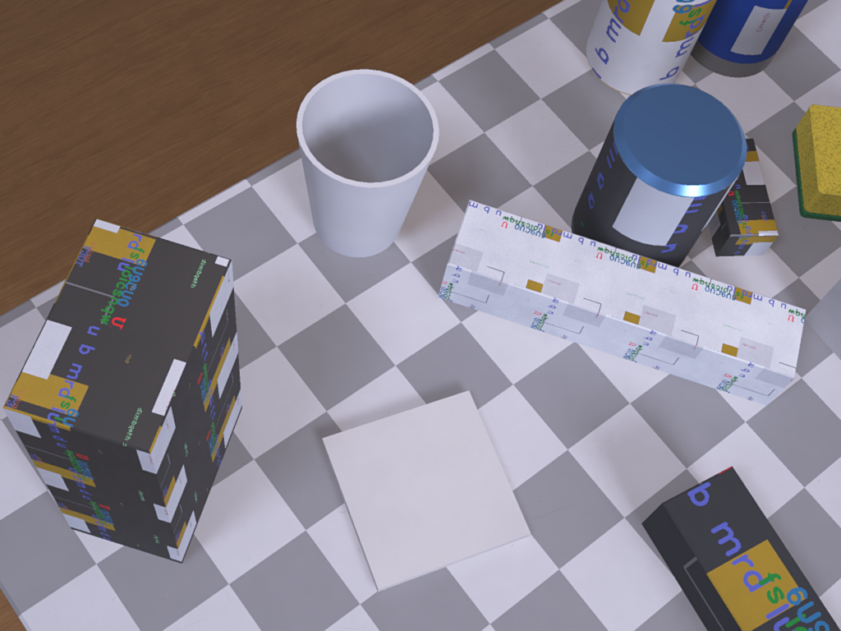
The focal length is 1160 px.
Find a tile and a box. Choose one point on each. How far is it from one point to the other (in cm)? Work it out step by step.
Tile: pixel (424, 490), depth ≈ 63.1 cm
Box: pixel (623, 304), depth ≈ 65.4 cm
Difference across the image ≈ 15.1 cm
Depth difference = 65.4 - 63.1 = 2.3 cm
Straight-line distance = √(difference across the image² + depth difference²) = √(15.1² + 2.3²) = 15.3 cm
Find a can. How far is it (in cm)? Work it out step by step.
Location: (661, 172)
Opposite edges: (631, 251), (701, 90)
Apparent size = √((701 - 631)² + (251 - 90)²) = 176 px
Actual size ≈ 9.7 cm
Depth = focal length · actual size / apparent size = 1160 · 9.7 / 176 = 63.9 cm
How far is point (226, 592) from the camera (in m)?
0.600
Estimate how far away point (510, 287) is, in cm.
65.4
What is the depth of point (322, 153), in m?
0.675
